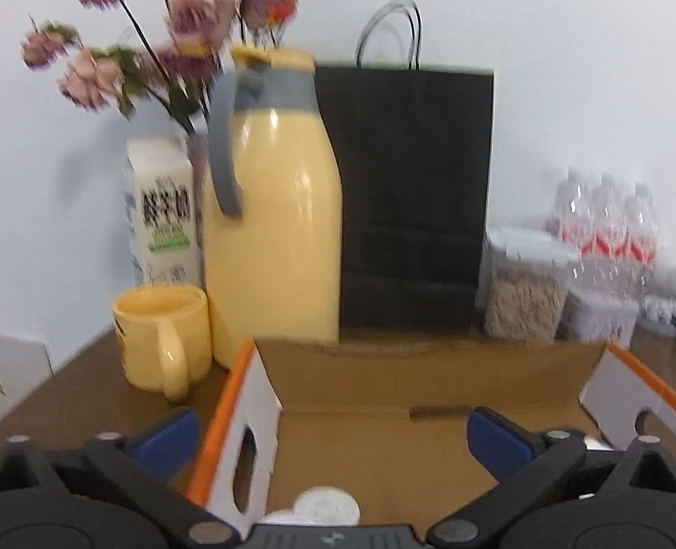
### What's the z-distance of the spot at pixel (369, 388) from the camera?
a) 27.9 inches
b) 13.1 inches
b

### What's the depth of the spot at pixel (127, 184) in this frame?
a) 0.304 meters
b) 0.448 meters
b

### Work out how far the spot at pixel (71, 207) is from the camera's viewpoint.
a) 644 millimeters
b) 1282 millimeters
a

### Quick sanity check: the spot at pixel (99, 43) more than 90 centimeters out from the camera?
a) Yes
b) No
b

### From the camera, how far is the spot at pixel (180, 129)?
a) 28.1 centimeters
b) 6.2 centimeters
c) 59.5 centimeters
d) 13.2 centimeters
c

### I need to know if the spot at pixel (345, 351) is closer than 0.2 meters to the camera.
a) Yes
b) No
b

